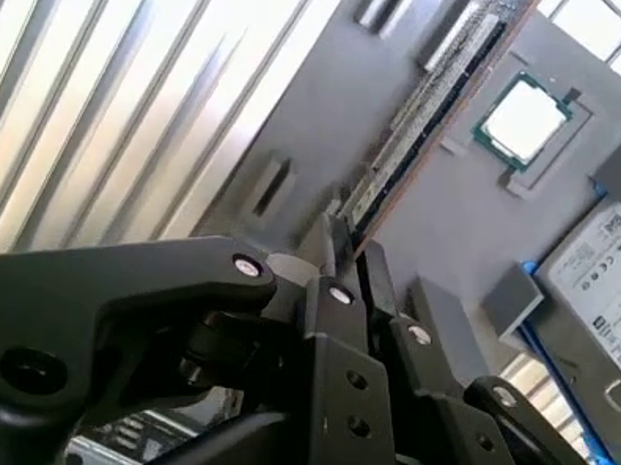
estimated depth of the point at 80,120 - 32.5 cm
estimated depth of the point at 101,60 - 31.3 cm
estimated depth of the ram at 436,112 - 14.1 cm
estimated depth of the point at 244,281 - 10.5 cm
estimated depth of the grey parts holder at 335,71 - 31.1 cm
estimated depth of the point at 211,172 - 33.6 cm
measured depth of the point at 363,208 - 15.2 cm
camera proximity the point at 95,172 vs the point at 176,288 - The point at 176,288
